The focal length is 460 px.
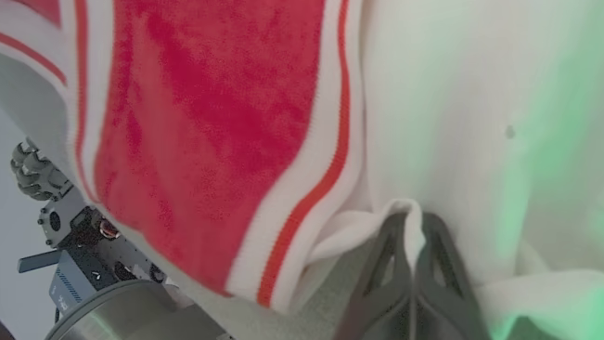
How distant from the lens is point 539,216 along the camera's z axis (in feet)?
0.28

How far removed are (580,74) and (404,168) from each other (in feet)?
0.14

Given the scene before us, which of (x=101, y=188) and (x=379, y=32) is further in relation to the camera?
(x=101, y=188)

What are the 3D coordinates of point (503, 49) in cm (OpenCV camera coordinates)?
(3.7, -2.2, 7.9)

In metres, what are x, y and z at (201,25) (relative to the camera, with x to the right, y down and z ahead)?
(-0.026, -0.038, 0.129)

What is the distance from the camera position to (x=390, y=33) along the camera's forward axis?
0.10 m

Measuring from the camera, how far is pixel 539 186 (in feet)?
0.27

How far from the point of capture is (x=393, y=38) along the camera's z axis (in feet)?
0.31

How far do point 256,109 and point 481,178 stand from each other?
0.06 meters

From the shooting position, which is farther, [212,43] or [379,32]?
[212,43]

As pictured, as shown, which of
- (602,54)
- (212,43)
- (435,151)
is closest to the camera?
(602,54)

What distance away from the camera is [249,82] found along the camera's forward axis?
12.1 centimetres

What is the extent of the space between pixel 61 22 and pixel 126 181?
0.178 feet

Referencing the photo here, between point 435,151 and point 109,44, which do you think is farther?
point 109,44

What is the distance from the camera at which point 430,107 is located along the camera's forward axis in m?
0.09

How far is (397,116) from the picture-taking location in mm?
98

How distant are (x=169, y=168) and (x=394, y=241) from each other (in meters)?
0.07

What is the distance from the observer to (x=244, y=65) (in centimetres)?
12.2

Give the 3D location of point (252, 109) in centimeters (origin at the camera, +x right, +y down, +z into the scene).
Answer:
(-1.2, -1.5, 12.1)

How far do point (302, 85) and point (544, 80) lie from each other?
57 millimetres

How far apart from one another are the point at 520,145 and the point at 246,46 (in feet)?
0.24

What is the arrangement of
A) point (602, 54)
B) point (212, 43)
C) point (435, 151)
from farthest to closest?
point (212, 43)
point (435, 151)
point (602, 54)

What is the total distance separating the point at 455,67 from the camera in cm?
8.7
